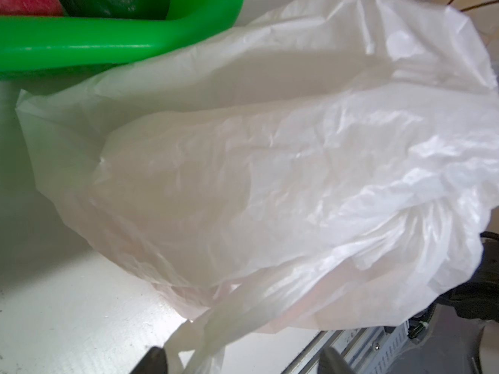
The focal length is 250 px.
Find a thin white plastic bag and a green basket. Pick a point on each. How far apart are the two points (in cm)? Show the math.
Thin white plastic bag: pixel (288, 167), depth ≈ 7.8 cm
Green basket: pixel (25, 50), depth ≈ 9.3 cm
Offset in the image plane ≈ 10.5 cm
Depth offset = 9.3 − 7.8 = 1.5 cm
Distance = √(offset in the image plane² + depth offset²) = √(10.5² + 1.5²) = 10.6 cm
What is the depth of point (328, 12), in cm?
9.6
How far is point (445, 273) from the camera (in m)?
0.11
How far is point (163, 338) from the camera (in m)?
0.21
